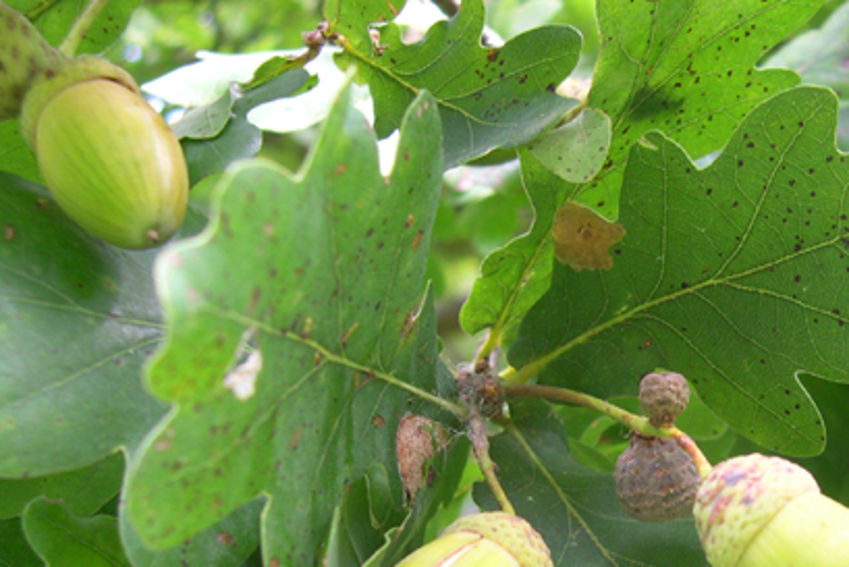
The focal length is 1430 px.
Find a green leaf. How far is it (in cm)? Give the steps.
Location: (293, 343)
Edge pixels: (177, 543), (418, 102)
Size in the image = sqrt((418 - 177)^2 + (543 - 102)^2) = 503 px
Physical size: about 5.1 cm
Depth = focal length * physical size / size in the image = 1430 * 5.1 / 503 = 14.5 cm
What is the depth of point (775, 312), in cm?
18.6
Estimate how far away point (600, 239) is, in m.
0.19
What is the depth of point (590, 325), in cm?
19.8
